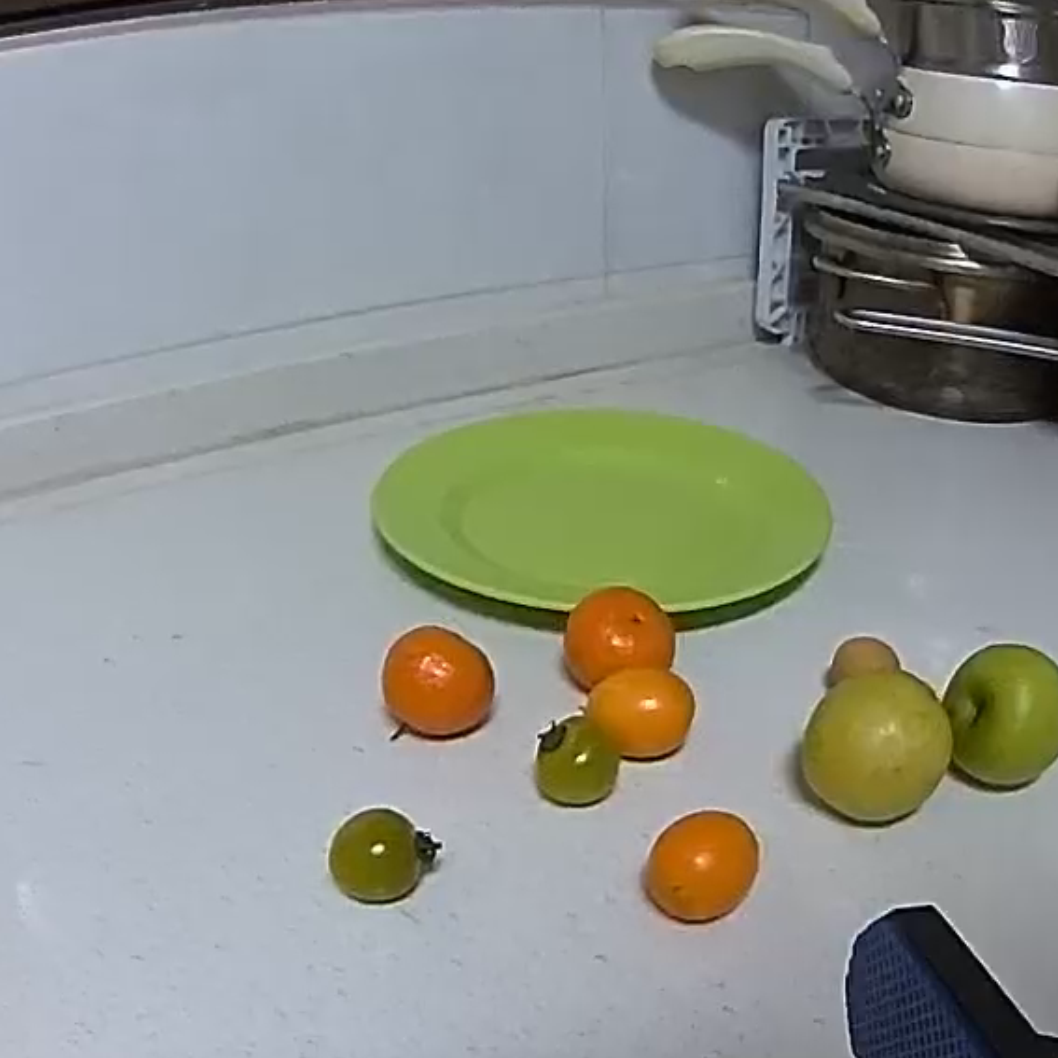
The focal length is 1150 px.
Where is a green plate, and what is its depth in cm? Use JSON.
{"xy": [529, 512], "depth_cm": 56.0}
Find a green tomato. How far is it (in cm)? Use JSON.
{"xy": [372, 857], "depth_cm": 33.4}
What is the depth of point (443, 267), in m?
0.694
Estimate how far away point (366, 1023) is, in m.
0.302
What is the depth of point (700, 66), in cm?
66.2
